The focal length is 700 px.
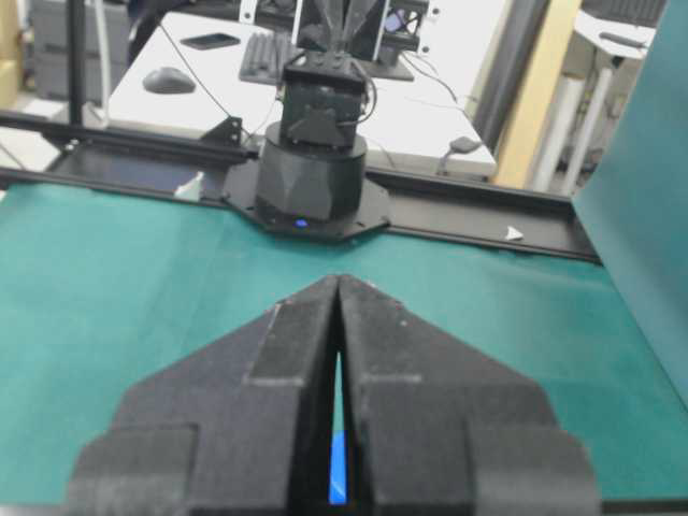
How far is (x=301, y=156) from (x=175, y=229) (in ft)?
0.501

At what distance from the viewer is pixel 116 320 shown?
0.588 meters

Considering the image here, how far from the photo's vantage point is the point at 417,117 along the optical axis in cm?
127.2

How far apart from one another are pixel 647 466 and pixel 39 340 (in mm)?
486

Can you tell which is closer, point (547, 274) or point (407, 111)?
point (547, 274)

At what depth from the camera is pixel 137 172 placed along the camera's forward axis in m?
0.832

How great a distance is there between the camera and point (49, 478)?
17.46 inches

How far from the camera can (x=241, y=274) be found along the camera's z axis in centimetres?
67.8

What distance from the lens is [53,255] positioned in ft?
2.144

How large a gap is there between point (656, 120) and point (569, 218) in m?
0.209

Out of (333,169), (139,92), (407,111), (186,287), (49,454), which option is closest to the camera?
(49,454)

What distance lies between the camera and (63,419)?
0.487m

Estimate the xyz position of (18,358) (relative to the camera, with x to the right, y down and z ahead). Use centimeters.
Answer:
(-24.4, 6.9, 53.1)

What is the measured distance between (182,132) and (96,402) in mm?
595

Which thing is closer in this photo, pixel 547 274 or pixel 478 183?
pixel 547 274

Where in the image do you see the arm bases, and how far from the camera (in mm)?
(312,183), 757 mm

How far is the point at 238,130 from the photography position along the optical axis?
0.943 m

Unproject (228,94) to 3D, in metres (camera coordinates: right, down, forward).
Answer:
(-0.187, -0.292, 1.176)
